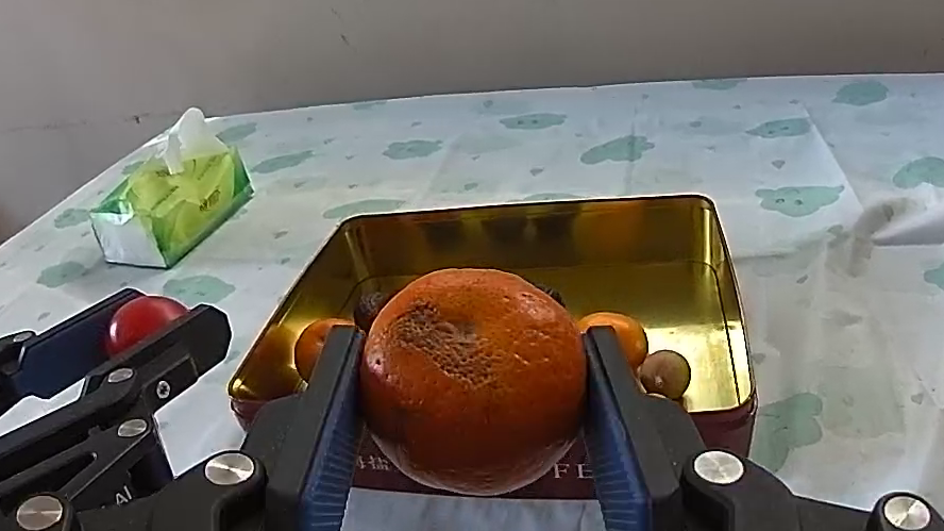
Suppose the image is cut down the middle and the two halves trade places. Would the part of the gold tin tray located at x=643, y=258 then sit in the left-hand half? Yes
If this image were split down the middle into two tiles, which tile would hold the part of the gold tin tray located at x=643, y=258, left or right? Right
